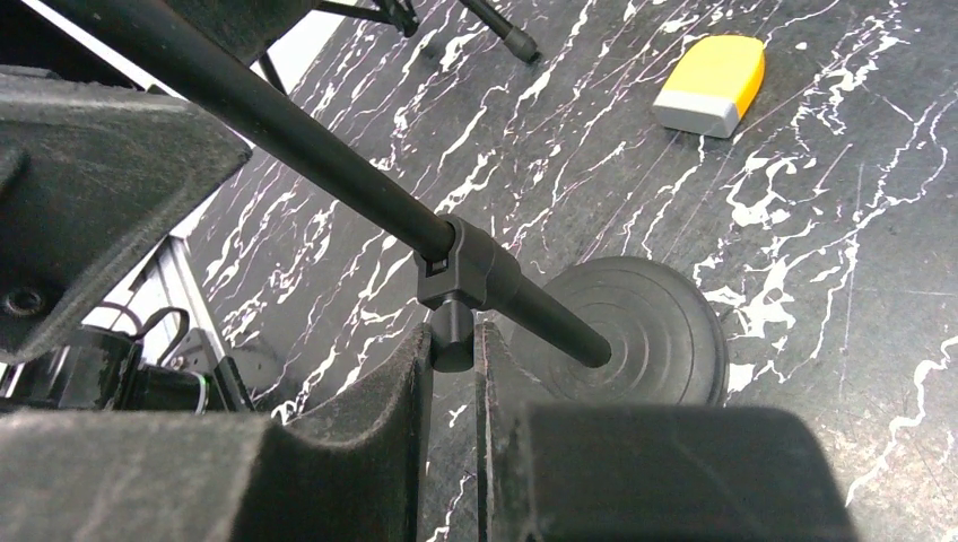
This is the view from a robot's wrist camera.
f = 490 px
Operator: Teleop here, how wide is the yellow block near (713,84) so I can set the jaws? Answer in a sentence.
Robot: I'd put it at 45 millimetres.
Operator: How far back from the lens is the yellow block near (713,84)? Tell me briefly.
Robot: About 258 millimetres from the camera.
